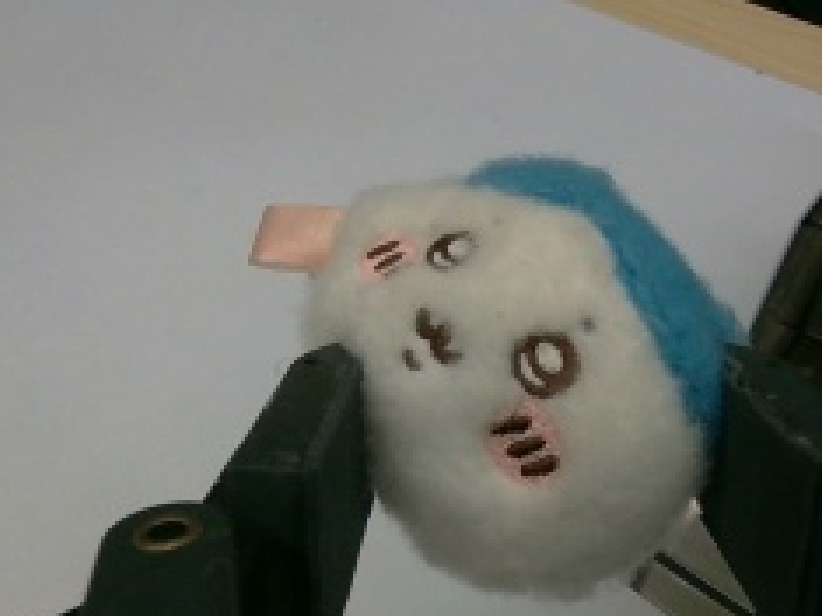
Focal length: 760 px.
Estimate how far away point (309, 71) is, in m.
0.377
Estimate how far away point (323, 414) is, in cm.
7.2
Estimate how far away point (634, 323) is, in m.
0.075
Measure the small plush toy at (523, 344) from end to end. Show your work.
Real size ≈ 4.7 cm
Edges: (440, 184), (639, 566)
Apparent size = √((639 − 440)² + (566 − 184)²) = 431 px
